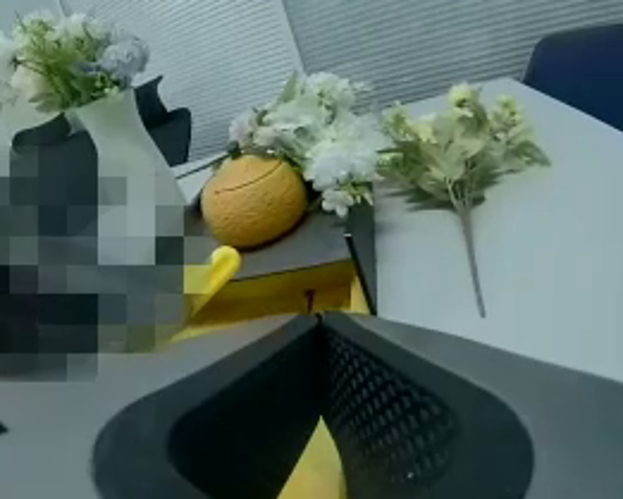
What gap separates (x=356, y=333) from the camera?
0.102m

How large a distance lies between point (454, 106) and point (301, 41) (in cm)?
81.0

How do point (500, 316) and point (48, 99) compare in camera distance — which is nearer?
point (500, 316)

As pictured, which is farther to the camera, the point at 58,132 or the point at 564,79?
the point at 58,132

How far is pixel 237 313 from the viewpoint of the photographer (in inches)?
13.44

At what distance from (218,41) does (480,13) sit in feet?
2.966

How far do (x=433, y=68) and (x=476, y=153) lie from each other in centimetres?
77.6

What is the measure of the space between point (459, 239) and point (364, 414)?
0.903ft

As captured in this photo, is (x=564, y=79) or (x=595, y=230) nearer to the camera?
(x=595, y=230)

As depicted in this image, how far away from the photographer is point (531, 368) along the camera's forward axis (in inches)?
2.99

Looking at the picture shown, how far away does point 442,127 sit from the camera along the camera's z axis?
1.239ft

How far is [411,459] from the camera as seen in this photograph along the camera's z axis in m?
0.078

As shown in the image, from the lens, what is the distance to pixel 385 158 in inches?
17.69

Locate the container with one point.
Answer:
[280, 299]

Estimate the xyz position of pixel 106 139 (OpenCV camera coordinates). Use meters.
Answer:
(-0.249, -0.119, 0.387)

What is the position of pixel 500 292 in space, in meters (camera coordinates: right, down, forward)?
(0.144, 0.039, 0.268)

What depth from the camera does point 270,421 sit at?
3.83 inches

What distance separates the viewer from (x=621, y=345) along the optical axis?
0.189 m
